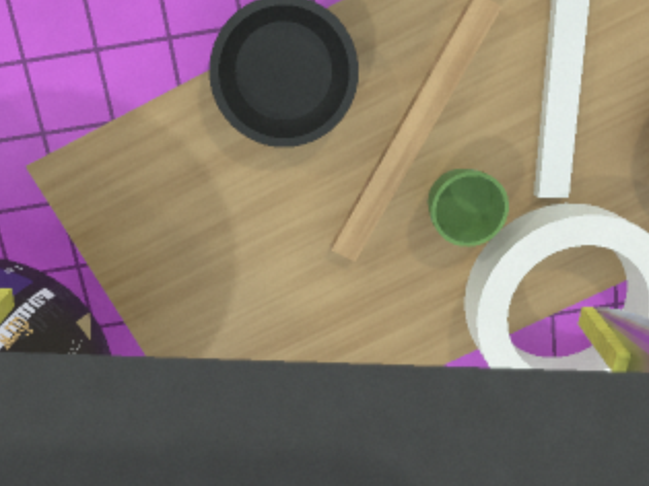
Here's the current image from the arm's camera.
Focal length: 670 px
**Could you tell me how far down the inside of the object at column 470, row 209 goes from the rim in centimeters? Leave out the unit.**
1.7

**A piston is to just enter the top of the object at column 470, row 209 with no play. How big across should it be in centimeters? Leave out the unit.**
3.5

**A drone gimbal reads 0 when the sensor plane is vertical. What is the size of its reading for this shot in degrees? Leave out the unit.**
71

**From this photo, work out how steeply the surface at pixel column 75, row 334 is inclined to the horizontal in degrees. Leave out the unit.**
82

